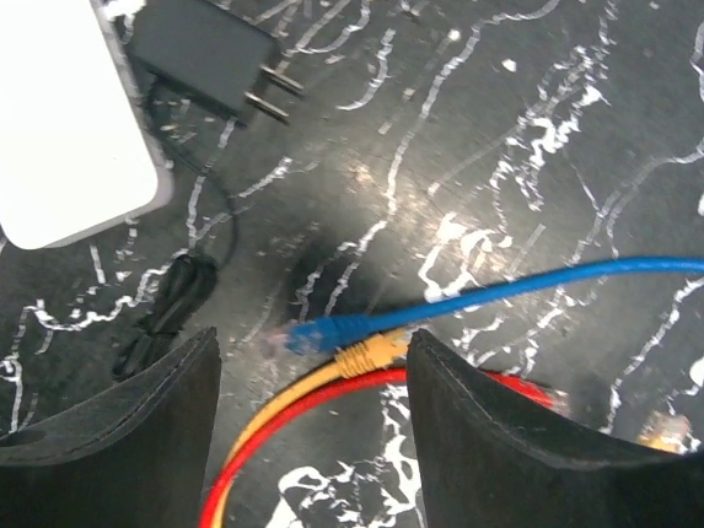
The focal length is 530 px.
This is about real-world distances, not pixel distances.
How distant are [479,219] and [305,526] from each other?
163 millimetres

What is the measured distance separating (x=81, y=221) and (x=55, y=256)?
0.118ft

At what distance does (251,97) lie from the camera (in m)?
0.216

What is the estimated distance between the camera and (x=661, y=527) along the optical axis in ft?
0.149

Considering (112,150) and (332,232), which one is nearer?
(112,150)

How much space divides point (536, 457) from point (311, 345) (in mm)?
149

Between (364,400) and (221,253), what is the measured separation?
0.093 metres

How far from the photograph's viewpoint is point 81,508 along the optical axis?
0.198ft

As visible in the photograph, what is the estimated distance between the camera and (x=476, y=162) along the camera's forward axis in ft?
0.772

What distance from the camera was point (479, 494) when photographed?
8.3 cm

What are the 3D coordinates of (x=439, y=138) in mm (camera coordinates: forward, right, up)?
(234, 37, 55)

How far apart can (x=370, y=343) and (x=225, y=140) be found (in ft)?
0.359

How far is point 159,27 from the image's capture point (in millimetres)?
207

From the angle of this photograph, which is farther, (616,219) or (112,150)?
(616,219)

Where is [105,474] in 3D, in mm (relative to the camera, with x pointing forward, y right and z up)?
(67, -32, -28)

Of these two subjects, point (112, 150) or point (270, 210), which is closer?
point (112, 150)

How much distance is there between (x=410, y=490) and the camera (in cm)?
24.6

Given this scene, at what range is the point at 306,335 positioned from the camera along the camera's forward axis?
0.661 ft

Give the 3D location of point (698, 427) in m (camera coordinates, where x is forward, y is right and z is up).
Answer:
(0.244, 0.154, -0.073)

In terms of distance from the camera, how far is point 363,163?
0.771ft

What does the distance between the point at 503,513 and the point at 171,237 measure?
0.199m
